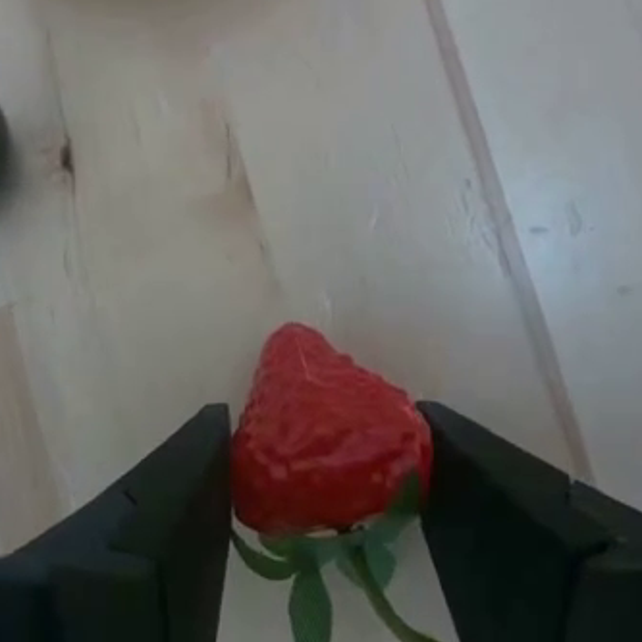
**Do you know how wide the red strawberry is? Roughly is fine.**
0.03 metres.

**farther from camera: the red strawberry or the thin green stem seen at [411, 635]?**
The thin green stem.

